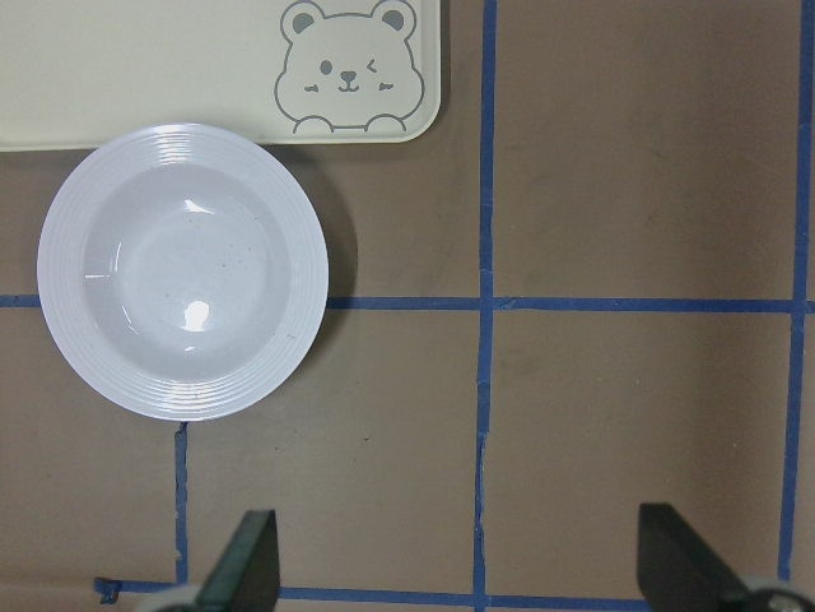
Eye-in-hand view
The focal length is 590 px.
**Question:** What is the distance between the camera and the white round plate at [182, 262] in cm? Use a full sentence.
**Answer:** The white round plate at [182, 262] appears at a camera distance of 46.7 centimeters.

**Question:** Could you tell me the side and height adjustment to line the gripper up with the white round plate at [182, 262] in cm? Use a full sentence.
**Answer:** To face the white round plate at [182, 262] head-on, the hand should translate 19.3 centimeters left and 6.4 centimeters up.

